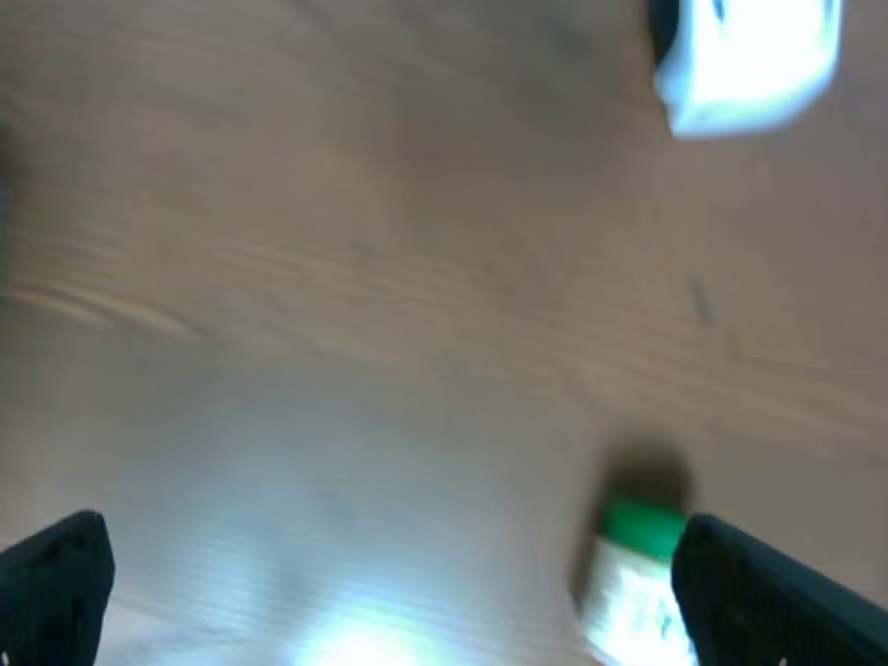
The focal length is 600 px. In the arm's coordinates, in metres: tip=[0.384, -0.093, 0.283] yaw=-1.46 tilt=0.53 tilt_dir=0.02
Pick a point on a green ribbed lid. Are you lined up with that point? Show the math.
Green ribbed lid: pixel (644, 528)
Where the gripper would land: (360, 420)
Offset right in the picture ≈ 0.161 m
Offset up in the picture ≈ -0.055 m
Picture right, in the arm's axes = (cos(yaw), sin(yaw)) = (cos(-1.46), sin(-1.46)) = (0.111, -0.994)
Picture up, in the arm's axes = (-sin(yaw), cos(yaw)) = (0.994, 0.111)
Move = offset right × picture right + offset up × picture up = 0.161 × (0.111, -0.994) + (-0.055) × (0.994, 0.111) = (-0.037, -0.166) m
Goal = tip + move = (0.384, -0.093) + (-0.037, -0.166) = (0.347, -0.259) m
Distance to move = √((-0.037)² + (-0.166)²) = 0.170 m
Lined up (within 0.02 m)? 0.170 ≥ 0.02, so no
